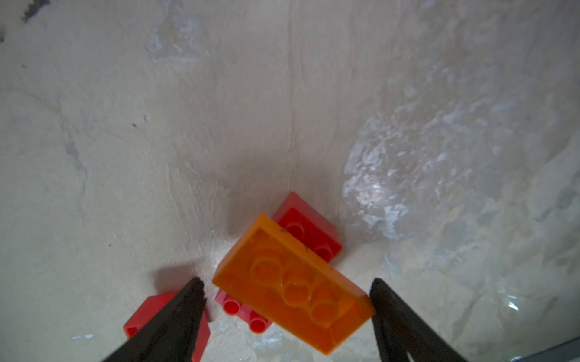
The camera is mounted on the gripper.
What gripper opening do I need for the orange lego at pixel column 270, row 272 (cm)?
3.1

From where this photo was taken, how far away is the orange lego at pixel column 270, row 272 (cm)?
8.0

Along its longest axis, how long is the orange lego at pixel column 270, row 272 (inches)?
2.3

